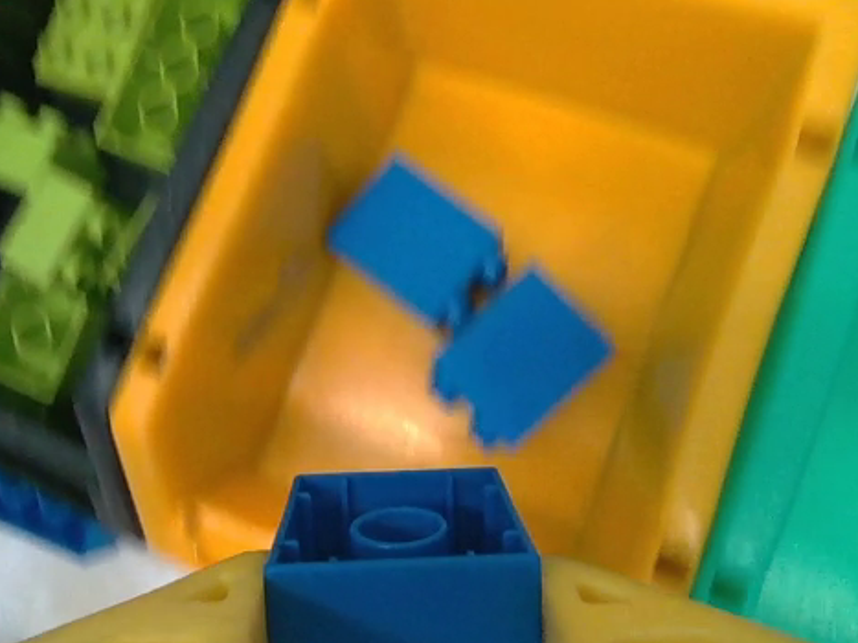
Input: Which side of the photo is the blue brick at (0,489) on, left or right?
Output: left
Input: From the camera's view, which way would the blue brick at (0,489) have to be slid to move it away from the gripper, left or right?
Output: left
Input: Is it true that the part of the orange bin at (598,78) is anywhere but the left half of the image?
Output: yes
